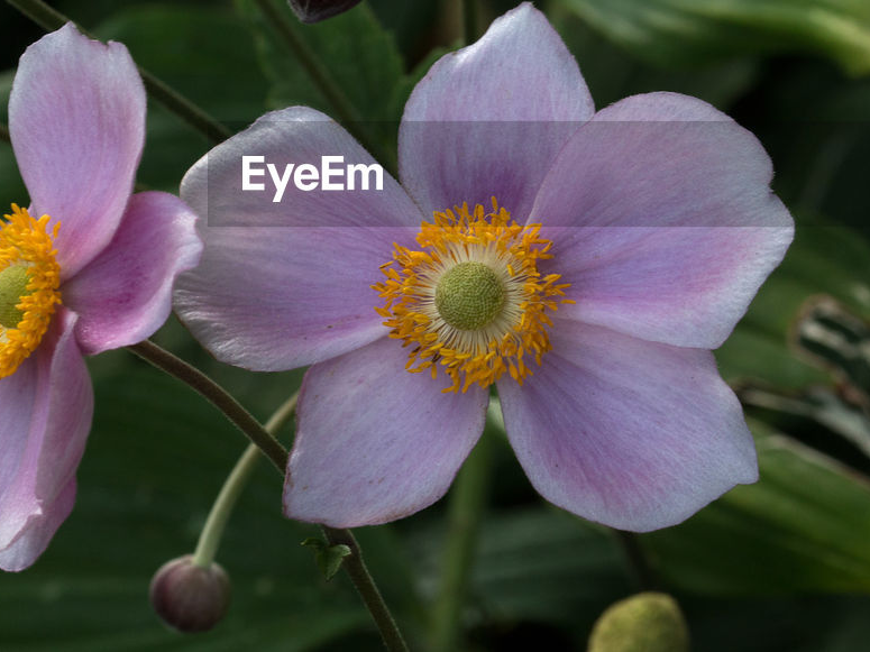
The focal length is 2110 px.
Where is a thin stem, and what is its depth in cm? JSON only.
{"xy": [48, 14], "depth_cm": 22.7}
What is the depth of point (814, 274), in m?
0.314
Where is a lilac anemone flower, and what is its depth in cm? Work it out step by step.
Location: (494, 284)
Edge pixels: (183, 276), (748, 297)
Apparent span = sqrt((748 - 183)^2 + (297 - 276)^2) = 565 px
Real span: about 5.8 cm
Depth = focal length * real span / apparent span = 2110 * 5.8 / 565 = 21.7 cm
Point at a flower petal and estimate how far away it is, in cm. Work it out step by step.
Location: (664, 220)
Edge pixels: (617, 102), (712, 346)
Apparent span = sqrt((712 - 617)^2 + (346 - 102)^2) = 262 px
Real span: about 2.6 cm
Depth = focal length * real span / apparent span = 2110 * 2.6 / 262 = 20.9 cm
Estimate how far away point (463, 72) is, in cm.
21.6
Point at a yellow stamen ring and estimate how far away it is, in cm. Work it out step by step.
Location: (470, 297)
Edge pixels: (455, 391), (495, 200)
Apparent span = sqrt((495 - 455)^2 + (391 - 200)^2) = 195 px
Real span: about 2.1 cm
Depth = focal length * real span / apparent span = 2110 * 2.1 / 195 = 22.7 cm
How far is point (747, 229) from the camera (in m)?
0.209
